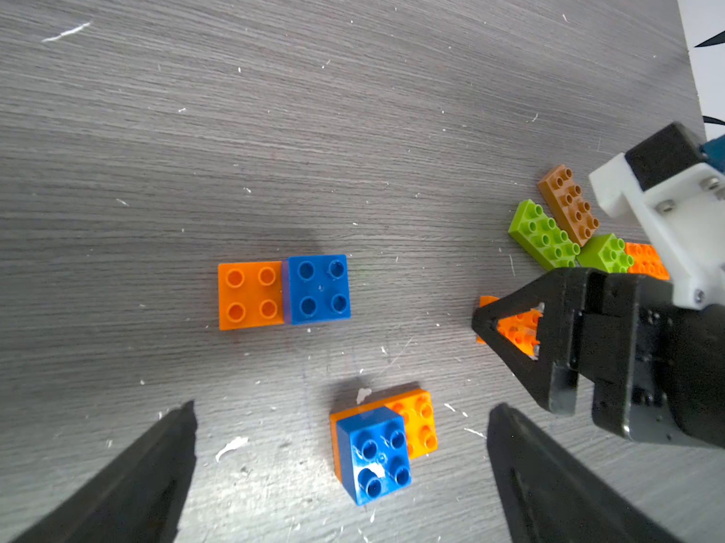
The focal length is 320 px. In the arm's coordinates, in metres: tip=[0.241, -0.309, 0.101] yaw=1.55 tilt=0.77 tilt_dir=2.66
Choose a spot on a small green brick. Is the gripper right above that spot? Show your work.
Small green brick: pixel (604, 253)
Going straight down, the gripper lands at: (270, 380)
Offset right in the picture ≈ 0.278 m
Offset up in the picture ≈ 0.081 m
Picture right, in the arm's axes = (cos(yaw), sin(yaw)) = (cos(1.55), sin(1.55)) = (0.021, 1.000)
Picture up, in the arm's axes = (-sin(yaw), cos(yaw)) = (-1.000, 0.021)
Move = offset right × picture right + offset up × picture up = 0.278 × (0.021, 1.000) + 0.081 × (-1.000, 0.021) = (-0.075, 0.280) m
Goal = tip + move = (0.241, -0.309) + (-0.075, 0.280) = (0.166, -0.029) m
Length of the move = √((-0.075)² + 0.280²) = 0.290 m
Lined up (within 0.02 m)? 0.290 ≥ 0.02, so no
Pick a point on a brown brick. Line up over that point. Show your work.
Brown brick: pixel (568, 203)
Going straight down, the gripper lands at: (270, 380)
Offset right in the picture ≈ 0.247 m
Offset up in the picture ≈ 0.119 m
Picture right, in the arm's axes = (cos(yaw), sin(yaw)) = (cos(1.55), sin(1.55)) = (0.021, 1.000)
Picture up, in the arm's axes = (-sin(yaw), cos(yaw)) = (-1.000, 0.021)
Move = offset right × picture right + offset up × picture up = 0.247 × (0.021, 1.000) + 0.119 × (-1.000, 0.021) = (-0.114, 0.249) m
Goal = tip + move = (0.241, -0.309) + (-0.114, 0.249) = (0.127, -0.060) m
Length of the move = √((-0.114)² + 0.249²) = 0.274 m
Lined up to begin with (within 0.02 m)? 0.274 ≥ 0.02, so no
